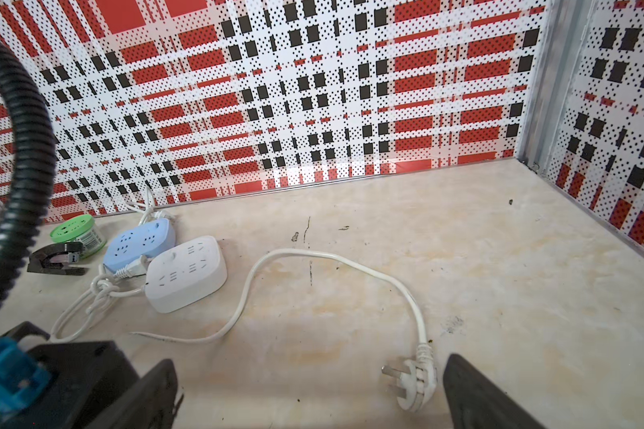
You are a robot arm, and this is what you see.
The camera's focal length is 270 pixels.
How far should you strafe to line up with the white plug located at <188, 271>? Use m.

left: 0.152 m

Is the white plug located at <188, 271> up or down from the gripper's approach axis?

down

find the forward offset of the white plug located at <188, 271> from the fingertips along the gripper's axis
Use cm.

22.8 cm

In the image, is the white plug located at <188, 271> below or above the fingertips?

above

